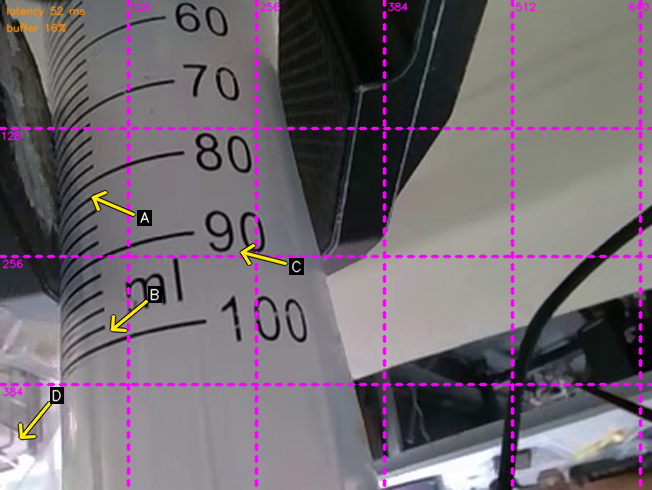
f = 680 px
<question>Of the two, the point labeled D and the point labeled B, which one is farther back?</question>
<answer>point labeled D</answer>
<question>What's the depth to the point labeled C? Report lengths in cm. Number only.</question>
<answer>7.2</answer>
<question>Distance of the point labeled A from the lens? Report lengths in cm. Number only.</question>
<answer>7.7</answer>
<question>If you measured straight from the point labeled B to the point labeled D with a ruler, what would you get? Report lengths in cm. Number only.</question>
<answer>42.0</answer>
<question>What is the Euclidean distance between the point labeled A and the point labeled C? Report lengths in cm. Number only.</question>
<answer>1.9</answer>
